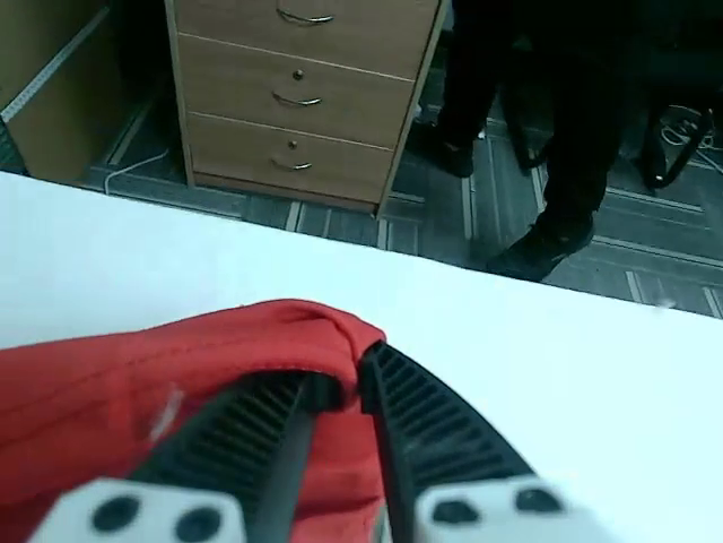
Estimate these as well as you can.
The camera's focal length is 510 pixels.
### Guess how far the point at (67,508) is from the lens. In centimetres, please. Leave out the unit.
7.1

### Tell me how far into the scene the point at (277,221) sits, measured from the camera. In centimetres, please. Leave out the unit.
135.9

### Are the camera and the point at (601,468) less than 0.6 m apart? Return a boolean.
True

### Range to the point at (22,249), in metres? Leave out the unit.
0.310

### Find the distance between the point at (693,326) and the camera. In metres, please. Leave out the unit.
0.362

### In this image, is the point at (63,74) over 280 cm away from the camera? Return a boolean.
False

